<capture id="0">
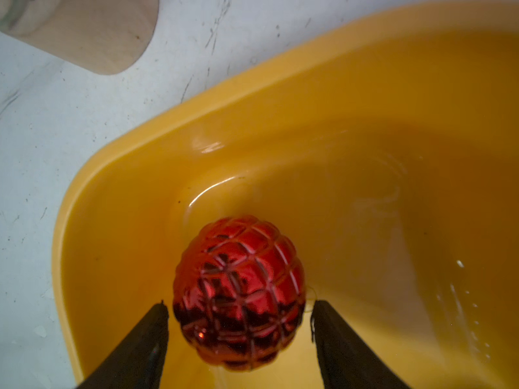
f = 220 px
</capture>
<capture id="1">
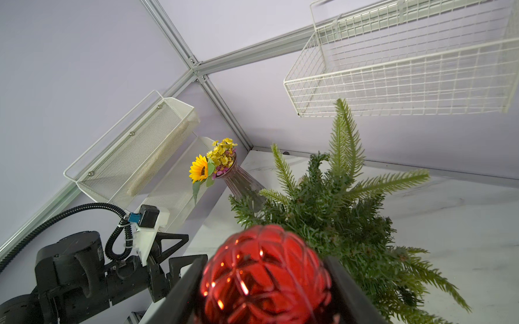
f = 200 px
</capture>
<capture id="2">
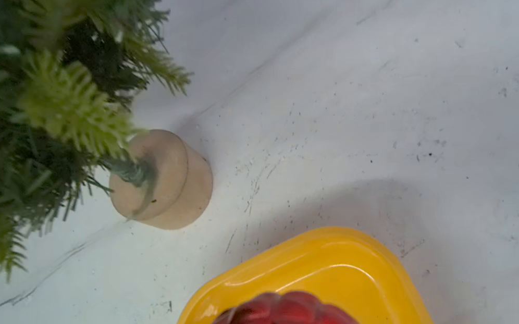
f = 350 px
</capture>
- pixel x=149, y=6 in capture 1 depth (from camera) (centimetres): 58.0
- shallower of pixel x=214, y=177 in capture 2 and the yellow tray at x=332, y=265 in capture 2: yellow tray at x=332, y=265 in capture 2
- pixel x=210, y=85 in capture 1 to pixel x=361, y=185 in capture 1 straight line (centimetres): 68.4
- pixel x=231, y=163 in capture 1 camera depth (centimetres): 57.4
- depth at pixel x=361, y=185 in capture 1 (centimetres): 22.0
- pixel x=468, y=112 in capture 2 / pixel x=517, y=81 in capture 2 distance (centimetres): 4.5
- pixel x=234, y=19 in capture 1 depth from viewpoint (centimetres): 49.2
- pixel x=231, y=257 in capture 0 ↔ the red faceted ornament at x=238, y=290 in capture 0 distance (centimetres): 1.1
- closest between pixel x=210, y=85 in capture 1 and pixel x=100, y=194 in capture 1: pixel x=100, y=194 in capture 1
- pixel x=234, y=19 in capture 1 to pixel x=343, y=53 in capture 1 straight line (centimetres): 28.2
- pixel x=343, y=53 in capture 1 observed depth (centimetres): 40.9
